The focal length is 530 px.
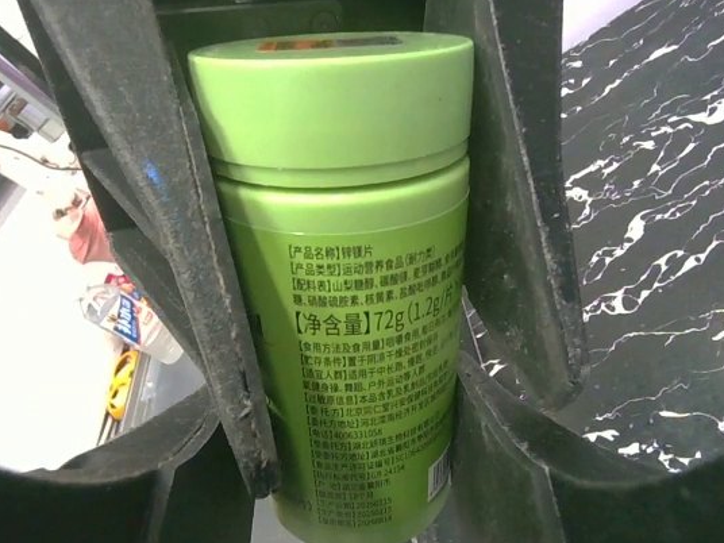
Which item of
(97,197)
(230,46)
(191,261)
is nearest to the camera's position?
(191,261)

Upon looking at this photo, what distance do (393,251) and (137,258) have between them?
2.61 inches

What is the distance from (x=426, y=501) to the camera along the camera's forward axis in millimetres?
116

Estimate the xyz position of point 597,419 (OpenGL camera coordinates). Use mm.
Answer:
(181, -114, -401)

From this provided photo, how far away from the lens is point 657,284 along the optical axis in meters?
0.434

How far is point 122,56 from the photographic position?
0.256ft

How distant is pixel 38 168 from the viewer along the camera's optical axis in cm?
127.2

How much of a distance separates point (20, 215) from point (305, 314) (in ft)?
10.131

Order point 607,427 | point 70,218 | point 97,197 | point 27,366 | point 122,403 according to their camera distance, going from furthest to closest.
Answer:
point 122,403
point 27,366
point 70,218
point 607,427
point 97,197

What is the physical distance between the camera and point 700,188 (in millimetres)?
459

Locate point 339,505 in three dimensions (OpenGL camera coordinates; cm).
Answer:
(-0.5, -4.9, -10.8)

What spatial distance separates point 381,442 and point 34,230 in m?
3.058

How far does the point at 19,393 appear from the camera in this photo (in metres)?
2.146

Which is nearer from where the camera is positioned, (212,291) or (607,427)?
(212,291)

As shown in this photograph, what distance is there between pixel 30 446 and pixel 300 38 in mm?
2480

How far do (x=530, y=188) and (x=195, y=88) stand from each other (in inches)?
2.23

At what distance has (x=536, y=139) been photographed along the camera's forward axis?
0.091m

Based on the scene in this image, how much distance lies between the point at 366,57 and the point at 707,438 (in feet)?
1.275

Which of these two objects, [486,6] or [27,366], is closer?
[486,6]

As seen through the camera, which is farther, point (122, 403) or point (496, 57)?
point (122, 403)

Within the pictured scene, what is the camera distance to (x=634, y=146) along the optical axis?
531mm

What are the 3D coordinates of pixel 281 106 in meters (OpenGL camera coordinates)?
(-0.011, 0.023, -0.075)

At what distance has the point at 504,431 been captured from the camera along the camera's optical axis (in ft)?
0.292
